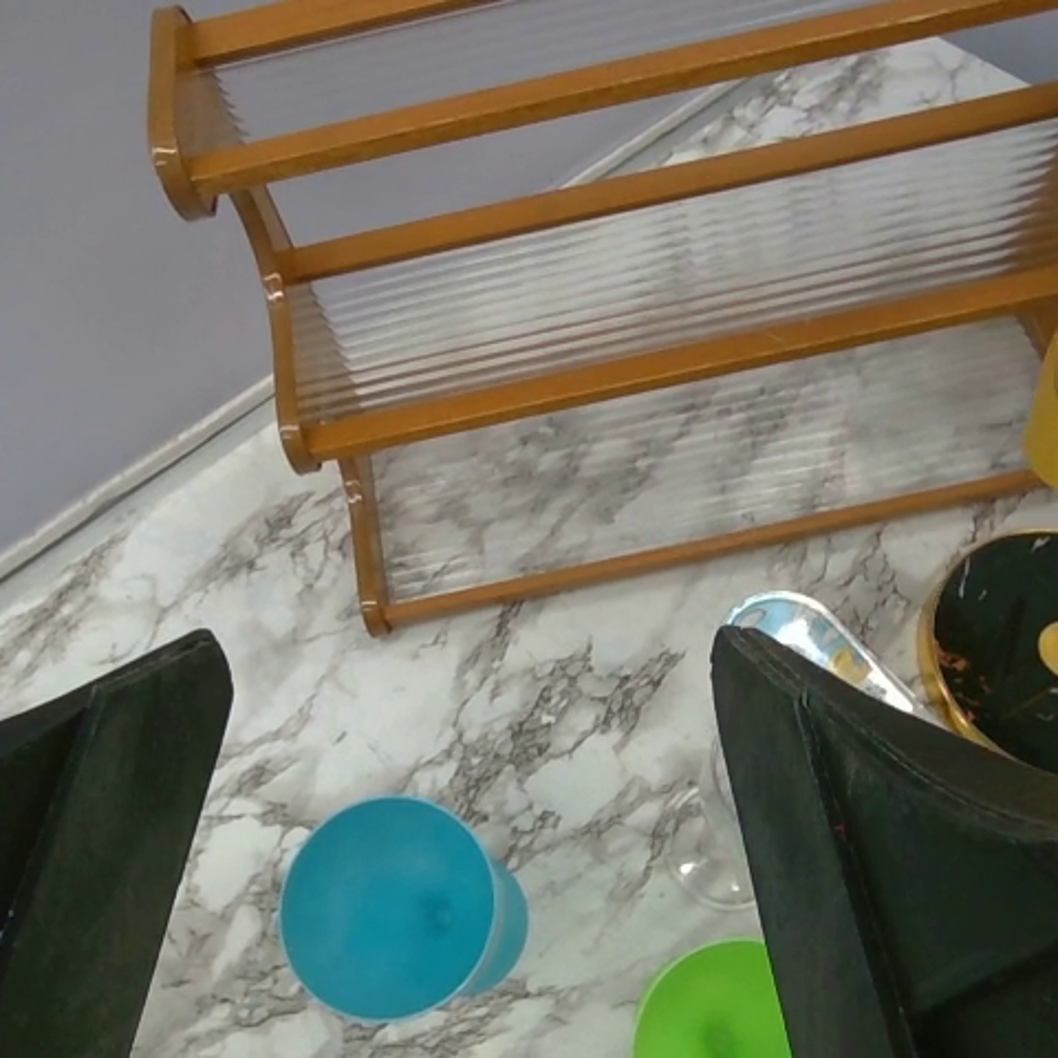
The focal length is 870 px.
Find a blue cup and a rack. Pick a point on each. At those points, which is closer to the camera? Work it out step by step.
Blue cup: at (402, 920), depth ≈ 38.2 cm
Rack: at (587, 314), depth ≈ 62.0 cm
Comparison: 38.2 < 62.0
Closer: blue cup
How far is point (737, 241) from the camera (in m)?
0.63
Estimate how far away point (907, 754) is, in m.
0.09
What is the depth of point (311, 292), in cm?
50.0
